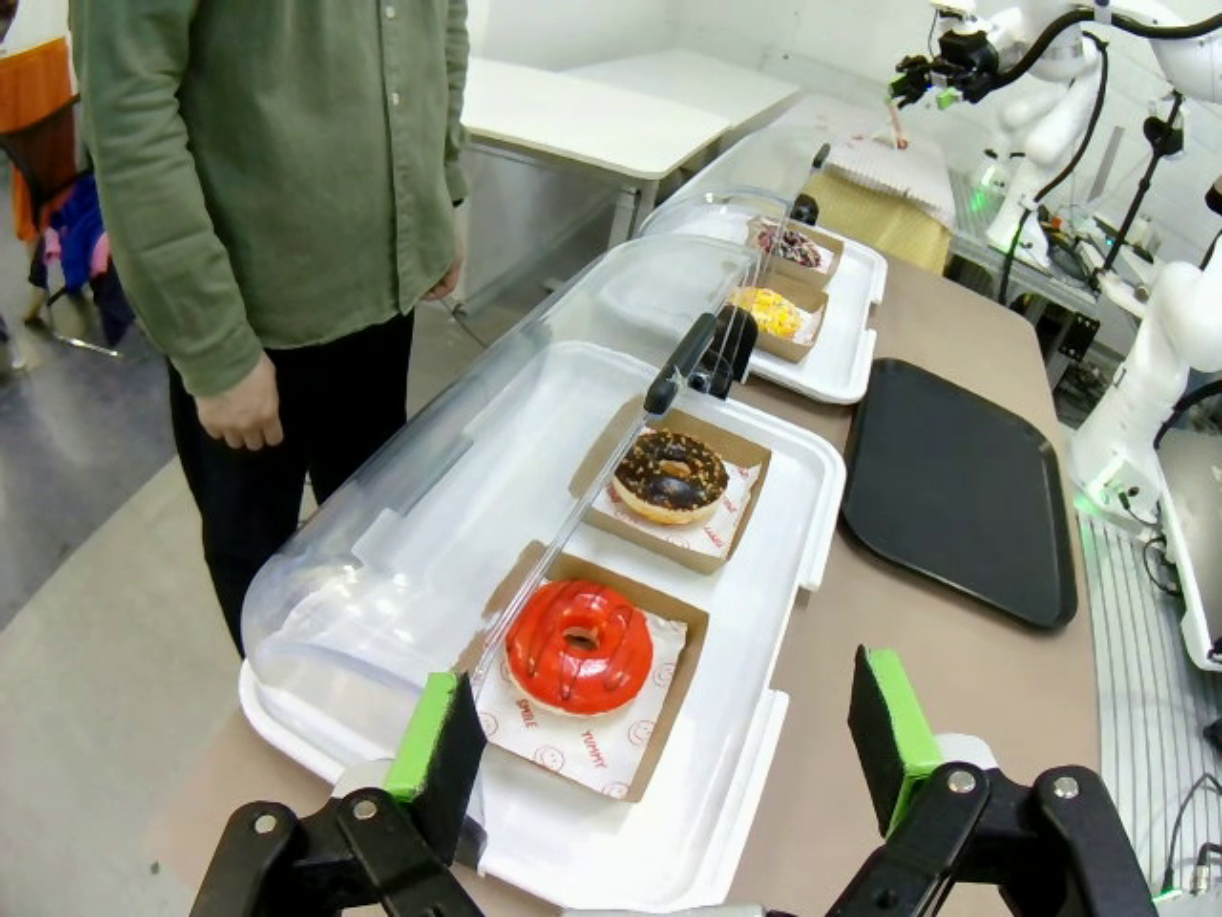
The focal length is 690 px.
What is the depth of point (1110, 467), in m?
0.89
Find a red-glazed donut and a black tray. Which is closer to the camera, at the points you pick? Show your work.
Red-glazed donut: pixel (579, 644), depth ≈ 42.6 cm
Black tray: pixel (957, 497), depth ≈ 63.6 cm
Depths: 42.6 < 63.6
Answer: red-glazed donut
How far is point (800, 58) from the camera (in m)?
2.47
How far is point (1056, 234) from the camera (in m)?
1.73
